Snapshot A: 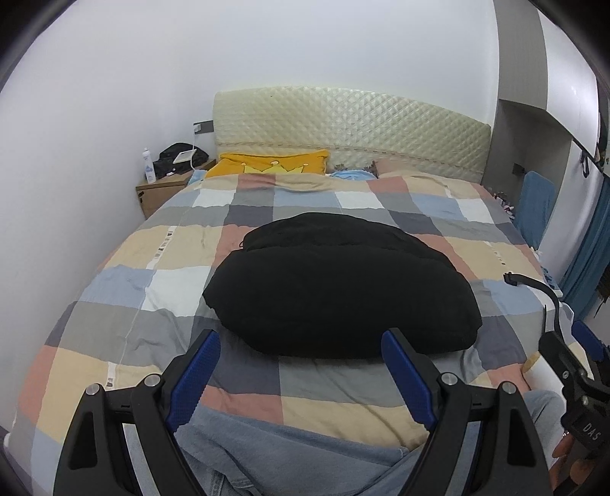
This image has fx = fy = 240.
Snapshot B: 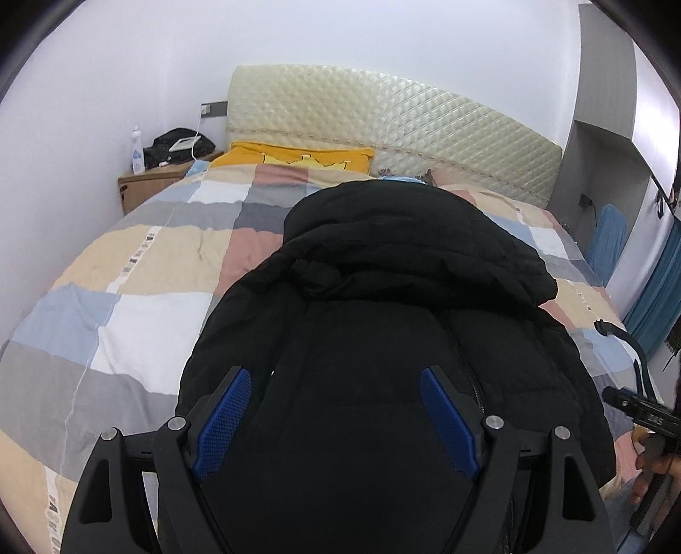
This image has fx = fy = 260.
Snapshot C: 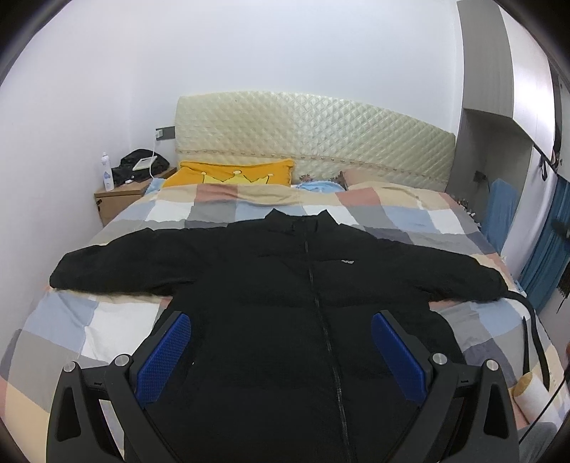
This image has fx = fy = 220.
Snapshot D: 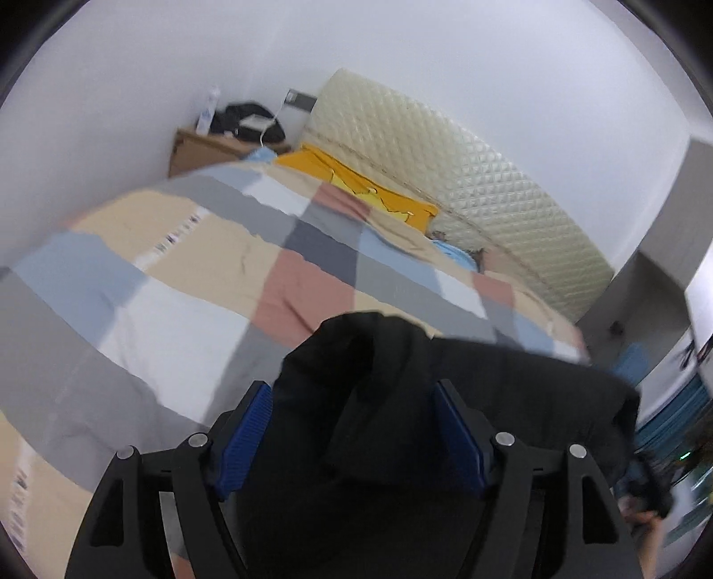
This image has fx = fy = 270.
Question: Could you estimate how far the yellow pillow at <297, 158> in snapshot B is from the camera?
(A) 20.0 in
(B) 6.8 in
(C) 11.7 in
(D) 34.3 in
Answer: D

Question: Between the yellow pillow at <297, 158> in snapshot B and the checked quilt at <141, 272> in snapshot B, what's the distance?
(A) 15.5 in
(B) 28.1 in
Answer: B

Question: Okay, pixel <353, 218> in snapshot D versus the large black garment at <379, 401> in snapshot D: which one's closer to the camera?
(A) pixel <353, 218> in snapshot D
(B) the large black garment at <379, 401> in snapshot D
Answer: B

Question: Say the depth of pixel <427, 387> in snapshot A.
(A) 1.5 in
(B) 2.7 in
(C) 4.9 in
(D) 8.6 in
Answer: B

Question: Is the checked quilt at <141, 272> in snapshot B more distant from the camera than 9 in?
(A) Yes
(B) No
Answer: A

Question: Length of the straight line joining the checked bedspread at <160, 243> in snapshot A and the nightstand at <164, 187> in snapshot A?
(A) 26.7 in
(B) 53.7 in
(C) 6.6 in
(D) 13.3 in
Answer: A

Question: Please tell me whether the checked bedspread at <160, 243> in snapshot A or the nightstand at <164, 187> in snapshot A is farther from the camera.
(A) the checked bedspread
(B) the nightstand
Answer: B

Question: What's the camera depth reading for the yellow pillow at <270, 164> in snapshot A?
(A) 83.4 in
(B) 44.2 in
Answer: B

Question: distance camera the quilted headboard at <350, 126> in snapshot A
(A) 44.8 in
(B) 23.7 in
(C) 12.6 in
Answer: A

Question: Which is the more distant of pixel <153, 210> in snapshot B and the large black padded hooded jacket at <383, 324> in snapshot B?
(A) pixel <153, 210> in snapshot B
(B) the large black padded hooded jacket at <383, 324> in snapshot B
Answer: A

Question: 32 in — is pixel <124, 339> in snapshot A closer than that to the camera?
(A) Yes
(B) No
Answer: A

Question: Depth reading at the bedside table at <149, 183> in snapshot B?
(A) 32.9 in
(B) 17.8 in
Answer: A

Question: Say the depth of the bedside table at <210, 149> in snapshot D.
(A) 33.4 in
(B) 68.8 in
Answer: A

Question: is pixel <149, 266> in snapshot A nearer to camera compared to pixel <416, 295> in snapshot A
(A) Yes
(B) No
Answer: B

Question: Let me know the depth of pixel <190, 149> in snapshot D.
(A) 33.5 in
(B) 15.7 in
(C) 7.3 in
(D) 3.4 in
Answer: A

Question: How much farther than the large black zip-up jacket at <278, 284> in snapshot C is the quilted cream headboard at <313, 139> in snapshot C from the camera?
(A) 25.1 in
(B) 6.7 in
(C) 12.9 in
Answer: A

